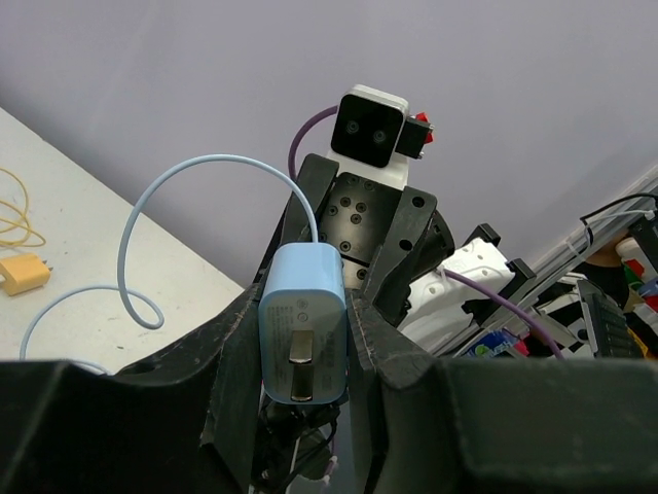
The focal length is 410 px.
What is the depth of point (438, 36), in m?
0.615
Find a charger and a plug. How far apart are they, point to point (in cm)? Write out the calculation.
Charger: at (302, 309), depth ~ 12.2 cm
Plug: at (24, 272), depth ~ 47.5 cm
Offset in the image plane ~ 34.8 cm
Depth offset = 47.5 - 12.2 = 35.3 cm
Distance = sqrt(offset in the image plane**2 + depth offset**2) = sqrt(34.8**2 + 35.3**2) = 49.6 cm
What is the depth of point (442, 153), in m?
0.684
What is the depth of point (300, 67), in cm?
65.7
